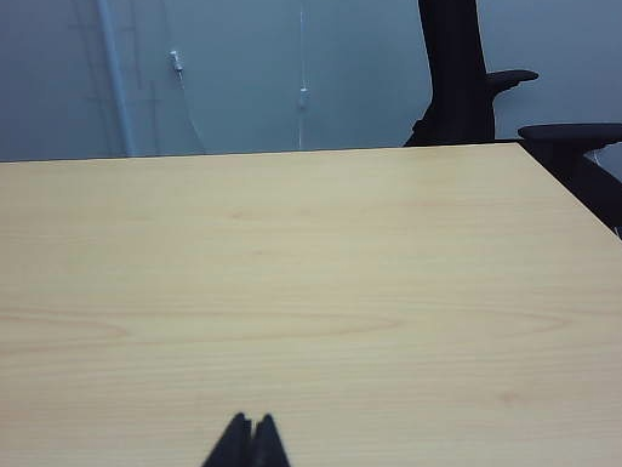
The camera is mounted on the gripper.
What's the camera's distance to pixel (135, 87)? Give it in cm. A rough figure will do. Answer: 202 centimeters
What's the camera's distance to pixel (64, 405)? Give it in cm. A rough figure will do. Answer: 34 centimeters
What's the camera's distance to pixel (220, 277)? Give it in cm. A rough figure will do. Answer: 47 centimeters
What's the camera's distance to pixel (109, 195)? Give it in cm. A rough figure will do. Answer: 64 centimeters
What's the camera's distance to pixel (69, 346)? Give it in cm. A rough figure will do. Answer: 39 centimeters
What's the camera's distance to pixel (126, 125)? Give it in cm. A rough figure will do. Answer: 203 centimeters
